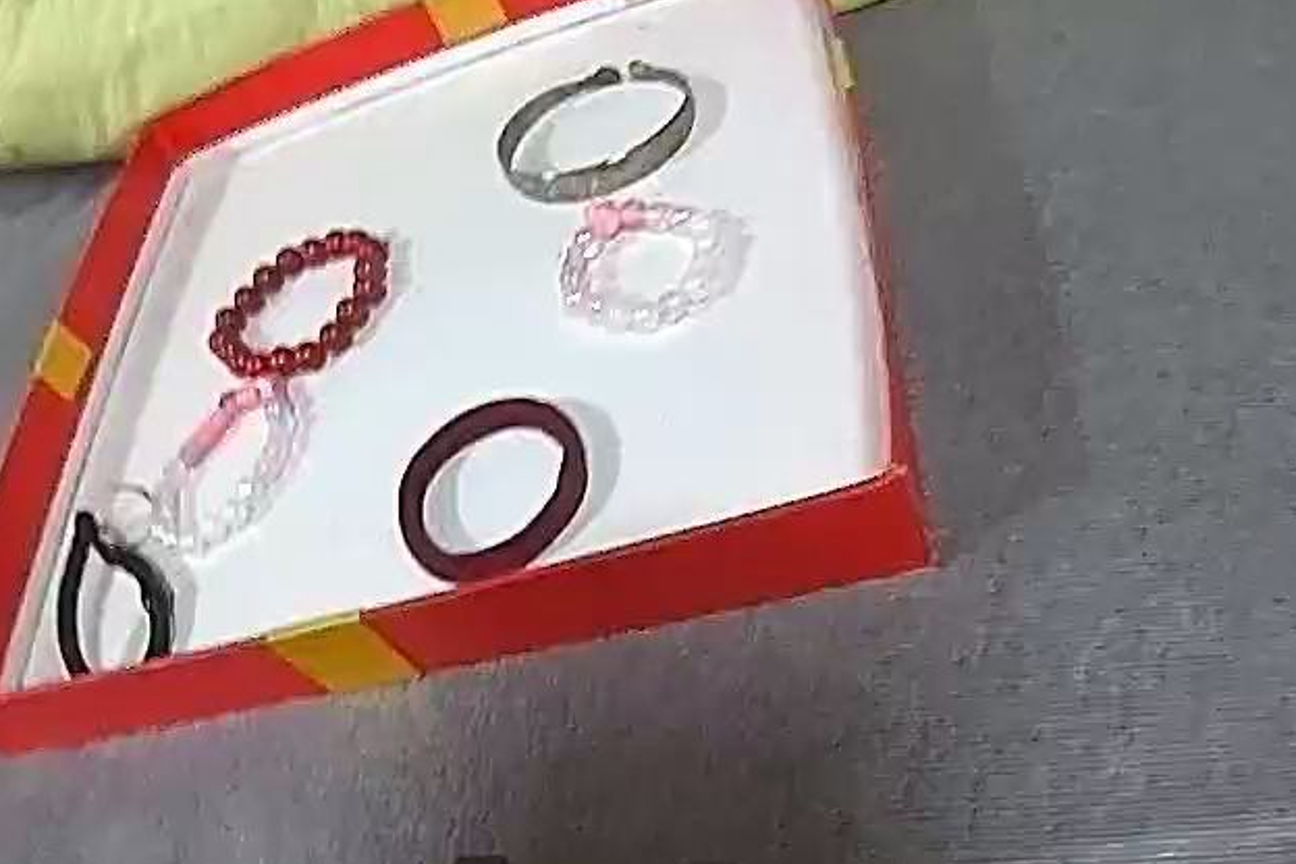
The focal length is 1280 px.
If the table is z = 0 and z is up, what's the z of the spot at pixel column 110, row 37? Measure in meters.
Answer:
About 0.074 metres
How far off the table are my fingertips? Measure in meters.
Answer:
About 0.095 metres
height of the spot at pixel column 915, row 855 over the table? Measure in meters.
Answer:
About 0.000 metres
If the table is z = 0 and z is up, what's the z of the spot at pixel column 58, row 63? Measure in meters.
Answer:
About 0.075 metres
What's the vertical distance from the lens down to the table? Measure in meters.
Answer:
About 0.211 metres
